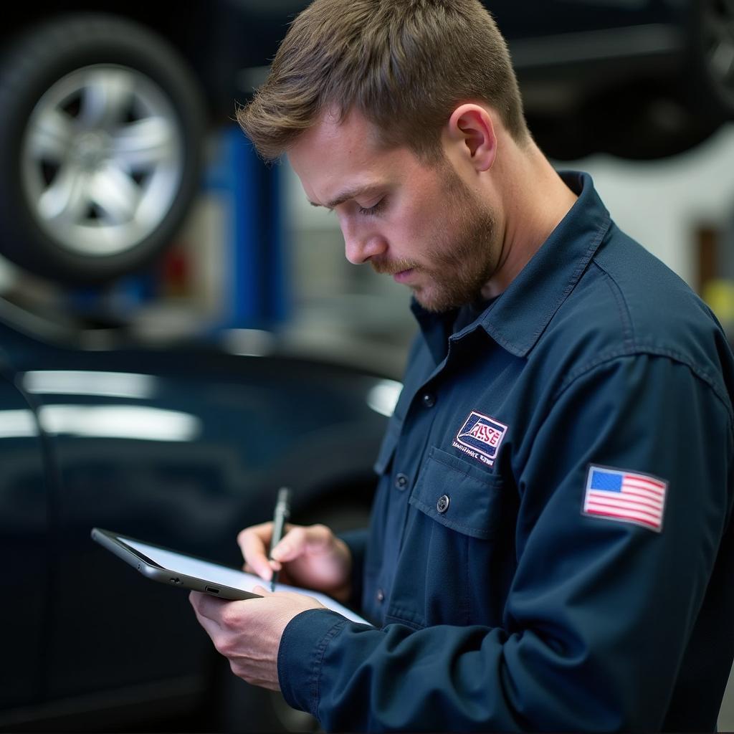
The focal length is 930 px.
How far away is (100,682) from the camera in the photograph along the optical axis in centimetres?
196

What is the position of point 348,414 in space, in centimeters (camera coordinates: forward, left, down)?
(230, 5, 12)

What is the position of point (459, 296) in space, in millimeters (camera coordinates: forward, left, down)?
(1124, -112, -86)

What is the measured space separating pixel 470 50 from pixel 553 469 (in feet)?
1.54

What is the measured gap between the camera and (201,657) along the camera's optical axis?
2080 millimetres

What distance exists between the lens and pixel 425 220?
1057 millimetres

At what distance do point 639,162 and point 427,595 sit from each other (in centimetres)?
314

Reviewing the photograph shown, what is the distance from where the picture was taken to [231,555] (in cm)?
208

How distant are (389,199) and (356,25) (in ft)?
0.63

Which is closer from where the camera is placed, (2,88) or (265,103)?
(265,103)

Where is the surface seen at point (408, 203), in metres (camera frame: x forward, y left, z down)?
(1.05, -0.05, -0.19)

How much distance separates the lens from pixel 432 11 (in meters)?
1.02

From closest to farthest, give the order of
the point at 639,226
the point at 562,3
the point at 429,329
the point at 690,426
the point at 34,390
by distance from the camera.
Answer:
the point at 690,426 < the point at 429,329 < the point at 34,390 < the point at 562,3 < the point at 639,226

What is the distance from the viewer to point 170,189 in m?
2.60

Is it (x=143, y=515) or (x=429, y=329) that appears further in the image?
(x=143, y=515)

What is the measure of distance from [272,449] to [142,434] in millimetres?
301

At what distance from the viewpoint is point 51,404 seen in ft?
6.40

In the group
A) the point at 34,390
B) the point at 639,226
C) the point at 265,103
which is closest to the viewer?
the point at 265,103

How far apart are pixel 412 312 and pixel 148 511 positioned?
971 millimetres

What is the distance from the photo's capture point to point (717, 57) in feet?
9.29

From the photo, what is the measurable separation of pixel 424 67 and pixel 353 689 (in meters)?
0.66

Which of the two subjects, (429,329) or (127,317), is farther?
(127,317)

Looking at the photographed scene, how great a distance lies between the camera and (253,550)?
53.4 inches
